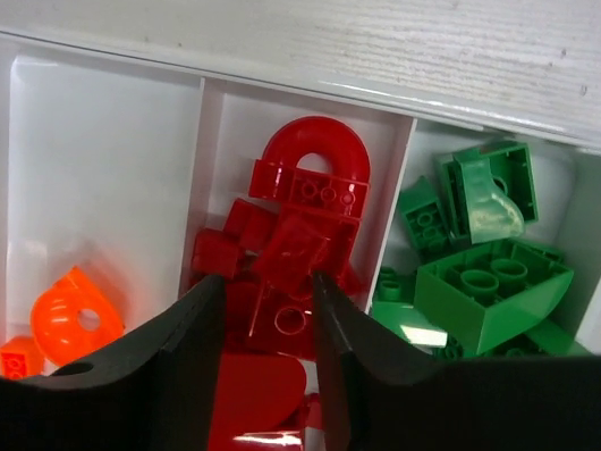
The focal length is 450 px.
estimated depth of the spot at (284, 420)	0.204m
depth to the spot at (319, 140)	0.187m
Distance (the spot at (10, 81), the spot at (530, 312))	0.240m
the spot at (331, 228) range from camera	0.180m
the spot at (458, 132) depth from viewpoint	0.190m
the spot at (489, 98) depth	0.199m
